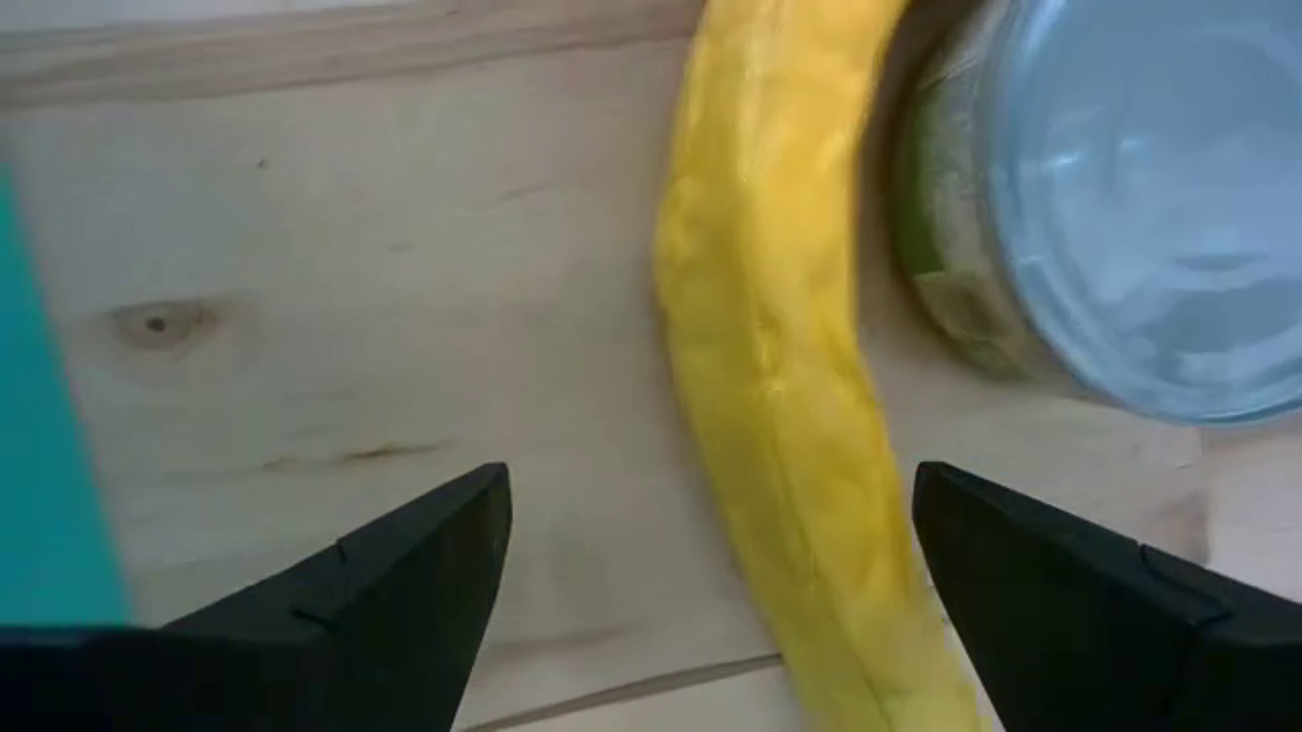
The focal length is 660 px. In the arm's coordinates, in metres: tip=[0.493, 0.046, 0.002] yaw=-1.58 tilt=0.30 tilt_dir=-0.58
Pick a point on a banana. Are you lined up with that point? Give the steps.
Banana: at (784, 387)
Where the gripper would land: (717, 485)
Error right in the picture: about 0.005 m
Error up in the picture: about 0.018 m
Picture right, in the arm's axes = (cos(yaw), sin(yaw)) = (cos(-1.58), sin(-1.58)) = (-0.009, -1.000)
Picture up, in the arm's axes = (-sin(yaw), cos(yaw)) = (1.000, -0.009)
Move = error right * picture right + error up * picture up = 0.005 * (-0.009, -1.000) + 0.018 * (1.000, -0.009) = (0.018, -0.005) m
New position = tip + move = (0.493, 0.046) + (0.018, -0.005) = (0.511, 0.041) m
Length of the move = sqrt(0.018^2 + (-0.005)^2) = 0.019 m
Lined up (within 0.02 m)? 0.019 < 0.02, so yes
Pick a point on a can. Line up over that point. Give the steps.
Can: at (1109, 194)
Where the gripper would land: (717, 485)
Error right in the picture: about 0.059 m
Error up in the picture: about 0.047 m
Picture right, in the arm's axes = (cos(yaw), sin(yaw)) = (cos(-1.58), sin(-1.58)) = (-0.009, -1.000)
Picture up, in the arm's axes = (-sin(yaw), cos(yaw)) = (1.000, -0.009)
Move = error right * picture right + error up * picture up = 0.059 * (-0.009, -1.000) + 0.047 * (1.000, -0.009) = (0.046, -0.059) m
New position = tip + move = (0.493, 0.046) + (0.046, -0.059) = (0.539, -0.013) m
Length of the move = sqrt(0.046^2 + (-0.059)^2) = 0.075 m
Lined up already (within 0.02 m)? 0.075 >= 0.02, so no
